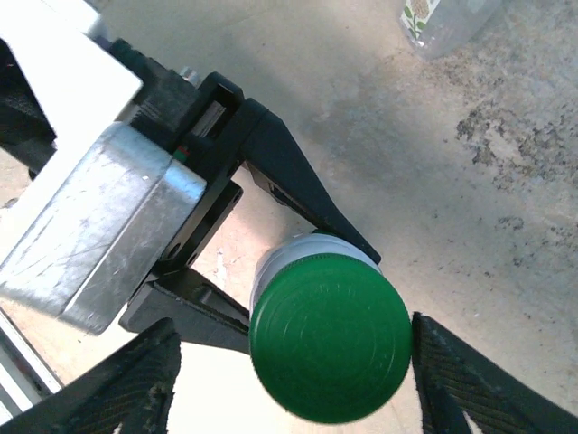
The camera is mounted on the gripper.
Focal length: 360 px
Which direction, left or right, would the label at (416, 17) travel in this view if relocated to the gripper's other side? Left
Under the rule 'ignore the green cap at (330, 332) unless it is the farther of it and the label at (416, 17) from the lens', is the green cap at (330, 332) ignored? Yes
Turn this picture through a full turn: is the label at (416, 17) then on the left or right of it? Right
Applying a synthetic depth-of-field filter focused right near the lens, which would lose more detail, the label at (416, 17) or the green cap at (330, 332)? The label
